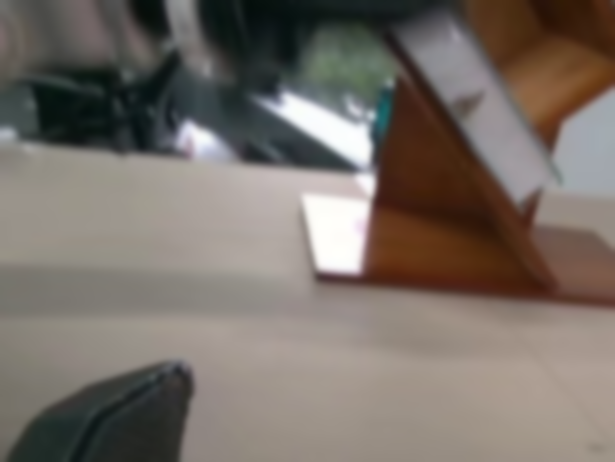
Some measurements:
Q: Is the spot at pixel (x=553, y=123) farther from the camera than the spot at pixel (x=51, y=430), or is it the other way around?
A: the spot at pixel (x=553, y=123)
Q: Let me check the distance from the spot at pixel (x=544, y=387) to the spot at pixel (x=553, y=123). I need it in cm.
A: 18.8 cm
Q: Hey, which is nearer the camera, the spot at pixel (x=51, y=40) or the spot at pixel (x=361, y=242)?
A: the spot at pixel (x=51, y=40)
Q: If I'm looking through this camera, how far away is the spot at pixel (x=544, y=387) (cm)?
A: 41.7 cm
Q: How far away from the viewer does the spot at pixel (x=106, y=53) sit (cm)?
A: 36.2 cm
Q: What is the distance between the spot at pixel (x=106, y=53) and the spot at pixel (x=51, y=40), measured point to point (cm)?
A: 2.3 cm
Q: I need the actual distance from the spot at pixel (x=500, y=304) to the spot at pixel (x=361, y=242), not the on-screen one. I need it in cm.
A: 11.6 cm
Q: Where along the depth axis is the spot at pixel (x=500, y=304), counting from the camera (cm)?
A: 52.0 cm
